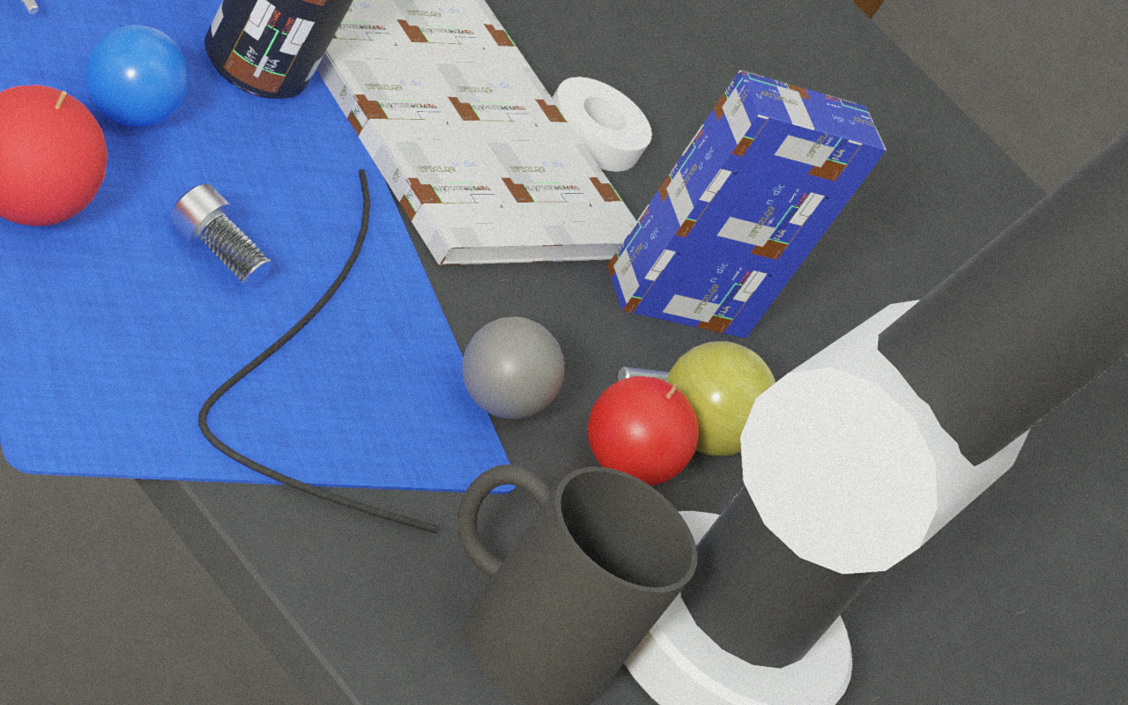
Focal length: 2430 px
Query: For this image, is the camera closer to the point at (833,11) or not, when compared with the mug located at (563,597)? Reply YES or NO.
Result: NO
Query: From where this photo was taken, how far away is the bolt located at (218,232)? Measure in m. A rough figure will do.
Result: 1.3
Query: Tell me how much more distant the point at (487,339) is than the point at (964,322). Measure in m. A rough figure will do.
Result: 0.2
Query: Give the depth of the ball located at (137,76) relative to the camera. Measure in m. A rough figure will do.
Result: 1.3
